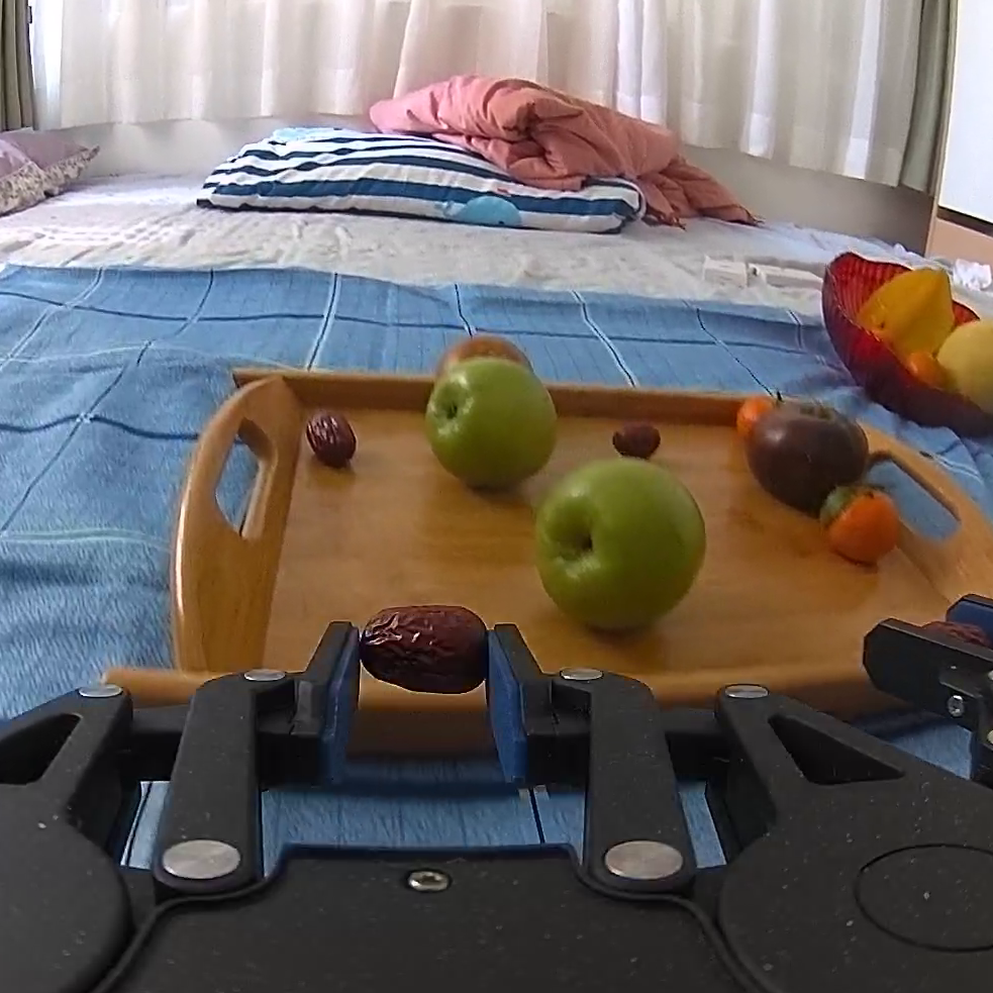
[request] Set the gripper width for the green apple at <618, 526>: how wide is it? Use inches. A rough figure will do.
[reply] ~2 inches.
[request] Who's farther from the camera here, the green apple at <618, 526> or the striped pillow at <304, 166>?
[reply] The striped pillow.
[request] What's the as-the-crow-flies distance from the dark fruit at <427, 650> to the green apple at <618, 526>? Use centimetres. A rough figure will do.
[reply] ~11 centimetres.
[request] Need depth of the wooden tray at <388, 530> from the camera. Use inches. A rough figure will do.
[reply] ~12 inches.
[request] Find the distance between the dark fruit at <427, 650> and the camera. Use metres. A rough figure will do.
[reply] ~0.15 metres.
